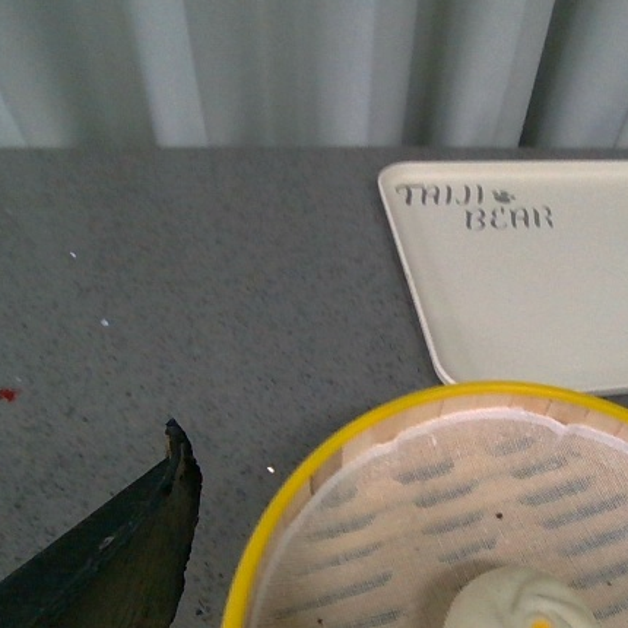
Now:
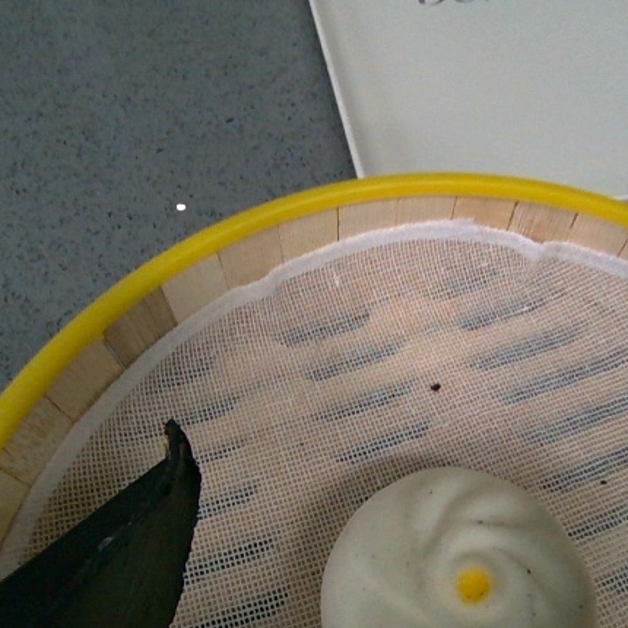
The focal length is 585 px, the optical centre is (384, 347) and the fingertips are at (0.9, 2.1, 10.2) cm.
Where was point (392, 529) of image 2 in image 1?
[488, 598]
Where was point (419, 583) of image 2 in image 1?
out of view
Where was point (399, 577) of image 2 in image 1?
[496, 625]
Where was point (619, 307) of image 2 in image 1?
[617, 469]
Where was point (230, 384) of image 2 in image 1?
[368, 507]
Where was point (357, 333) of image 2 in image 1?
[447, 477]
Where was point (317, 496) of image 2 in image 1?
[429, 584]
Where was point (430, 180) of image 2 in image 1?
[497, 385]
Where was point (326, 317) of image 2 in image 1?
[427, 466]
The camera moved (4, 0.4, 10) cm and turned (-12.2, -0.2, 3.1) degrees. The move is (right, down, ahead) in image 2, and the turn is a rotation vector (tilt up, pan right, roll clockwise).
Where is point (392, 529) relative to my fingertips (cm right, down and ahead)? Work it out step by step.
Same point in image 1: (488, 598)
Lens distortion: small
Corrected for the turn = (488, 598) rotated by (12.2, 0.2, -3.1) degrees = (493, 456)
Disparity in x = 493 - 392 = 101 px
Pixels from centre = 493 - 384 = 109 px
Depth = (focal length * move right - pixels from centre * move ahead) / disparity = (585 * 4 - 109 * 10) / 101 = (2340 - 1090) / 101 = 1250 / 101 = 12.4 cm
Right of the camera = (x - centre x) * depth / focal length = (392 - 384) * 12.4 / 585 = 0.2 cm
Down from the camera = (y - centre y) * depth / focal length = (529 - 347) * 12.4 / 585 = 3.9 cm
From the fingertips = (right, down, depth) - fingertips = (0.2, 3.9, 12.4) - (0.9, 2.1, 10.2) = (-0.7, 1.8, 2.2) cm
Between the fingers? no
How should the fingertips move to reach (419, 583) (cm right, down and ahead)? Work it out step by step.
Same point in image 1: out of view, so can't triangulate
Estimated depth ≈ 11.0 cm
Right of the camera = (x - centre x) * depth / focal length = (419 - 384) * 11.0 / 585 = 0.7 cm
Down from the camera = (y - centre y) * depth / focal length = (583 - 347) * 11.0 / 585 = 4.4 cm
From the fingertips = (right, down, depth) - fingertips = (0.7, 4.4, 11.0) - (0.9, 2.1, 10.2) = (-0.2, 2.3, 0.8) cm
Between the fingers? no
